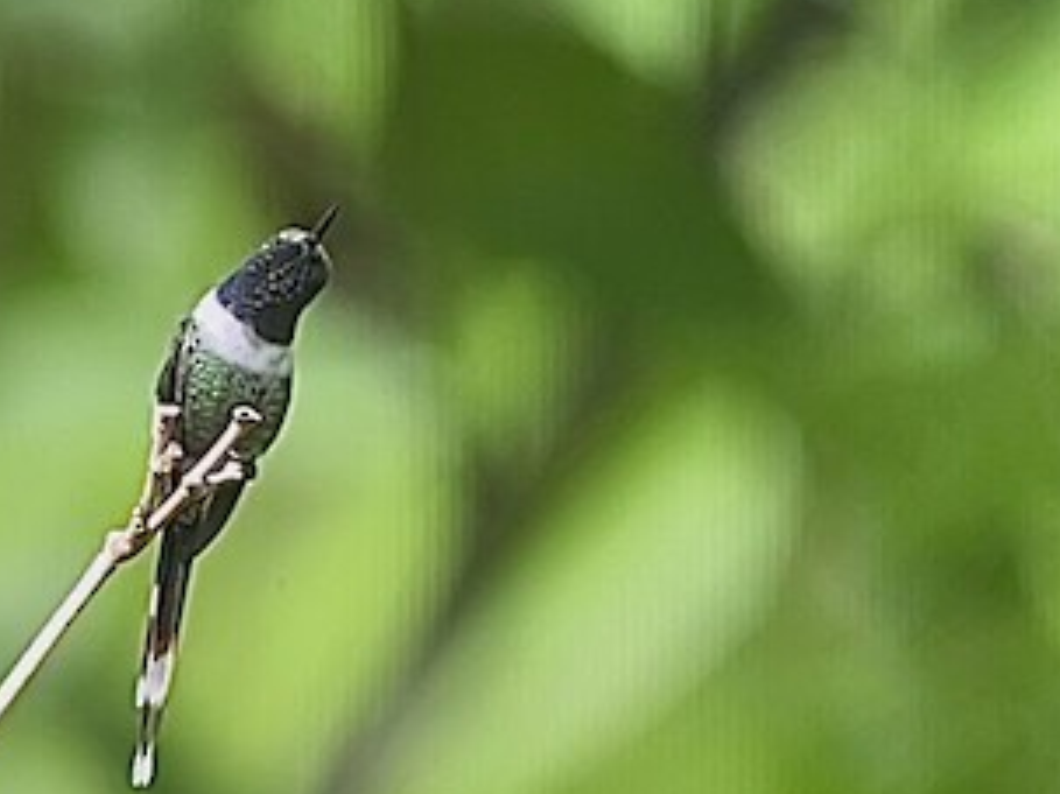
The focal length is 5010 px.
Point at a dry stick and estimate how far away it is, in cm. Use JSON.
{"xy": [47, 638], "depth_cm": 69.4}
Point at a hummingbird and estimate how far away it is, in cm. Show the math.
Location: (208, 393)
Endpoints: (131, 778), (278, 232)
Apparent span = √((278 - 131)² + (778 - 232)²) = 565 px
Actual span ≈ 8.6 cm
Depth = focal length · actual span / apparent span = 5010 · 8.6 / 565 = 76.3 cm
